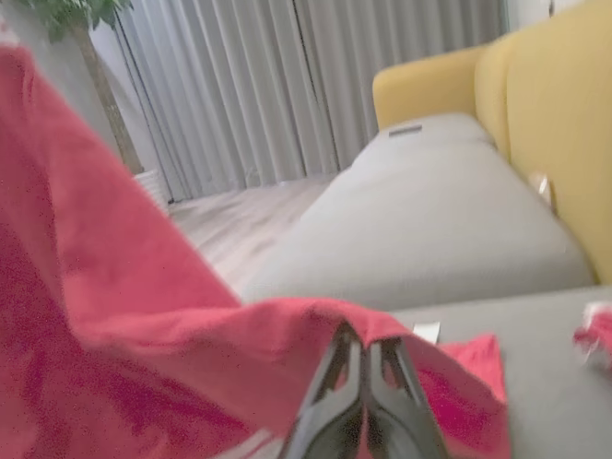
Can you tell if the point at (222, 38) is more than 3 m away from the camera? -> Yes
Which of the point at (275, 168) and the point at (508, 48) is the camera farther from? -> The point at (275, 168)
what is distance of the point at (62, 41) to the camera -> Roughly 3.50 m
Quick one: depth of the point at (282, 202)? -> Roughly 3.27 m
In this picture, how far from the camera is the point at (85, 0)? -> Roughly 3.34 m
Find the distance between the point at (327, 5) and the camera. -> Roughly 3.67 m
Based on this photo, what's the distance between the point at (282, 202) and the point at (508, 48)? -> Roughly 1.97 m
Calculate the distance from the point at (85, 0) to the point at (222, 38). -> Roughly 0.99 m
